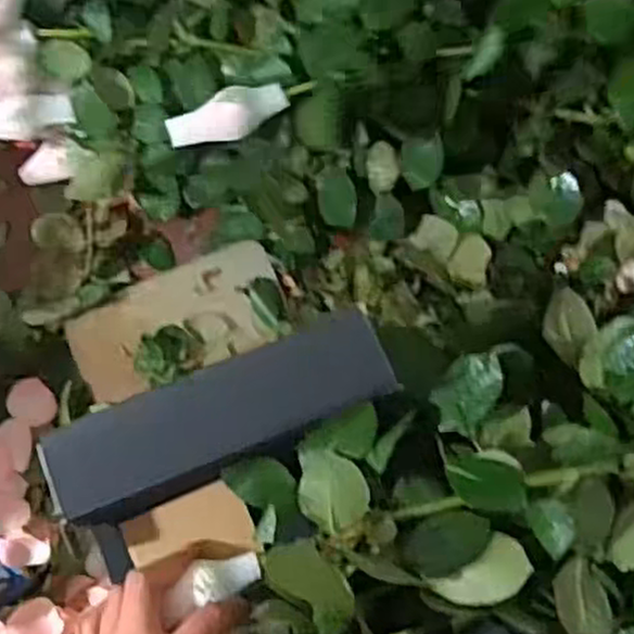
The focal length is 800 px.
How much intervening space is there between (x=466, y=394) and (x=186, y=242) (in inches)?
11.97

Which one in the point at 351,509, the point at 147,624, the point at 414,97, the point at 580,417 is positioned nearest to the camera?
the point at 147,624

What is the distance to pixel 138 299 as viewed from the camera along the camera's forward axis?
0.658 m

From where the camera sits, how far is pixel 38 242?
658mm

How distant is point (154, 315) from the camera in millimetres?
654

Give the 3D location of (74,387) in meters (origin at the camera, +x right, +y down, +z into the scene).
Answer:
(-0.199, 0.057, 0.639)

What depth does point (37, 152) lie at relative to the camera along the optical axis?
0.658 meters

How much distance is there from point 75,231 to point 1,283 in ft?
0.269

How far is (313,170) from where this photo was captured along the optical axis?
69.5 centimetres

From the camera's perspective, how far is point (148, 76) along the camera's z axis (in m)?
0.625

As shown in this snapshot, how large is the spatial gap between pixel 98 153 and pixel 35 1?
0.374 feet

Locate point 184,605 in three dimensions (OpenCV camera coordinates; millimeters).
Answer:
(-78, 170, 451)

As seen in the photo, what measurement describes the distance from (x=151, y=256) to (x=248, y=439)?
9.76 inches

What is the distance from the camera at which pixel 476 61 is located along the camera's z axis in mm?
635

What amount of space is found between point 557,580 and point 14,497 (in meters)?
0.402

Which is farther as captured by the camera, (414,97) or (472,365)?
(414,97)

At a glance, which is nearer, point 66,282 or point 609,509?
point 609,509

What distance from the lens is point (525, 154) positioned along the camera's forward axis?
2.242 ft

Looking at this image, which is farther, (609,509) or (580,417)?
(580,417)

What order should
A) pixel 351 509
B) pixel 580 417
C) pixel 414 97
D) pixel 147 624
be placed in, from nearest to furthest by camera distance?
pixel 147 624, pixel 351 509, pixel 580 417, pixel 414 97

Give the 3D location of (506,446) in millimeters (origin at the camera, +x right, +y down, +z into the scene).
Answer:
(119, 85, 525)

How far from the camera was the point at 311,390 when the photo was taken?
19.51 inches

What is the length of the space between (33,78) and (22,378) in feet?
0.763
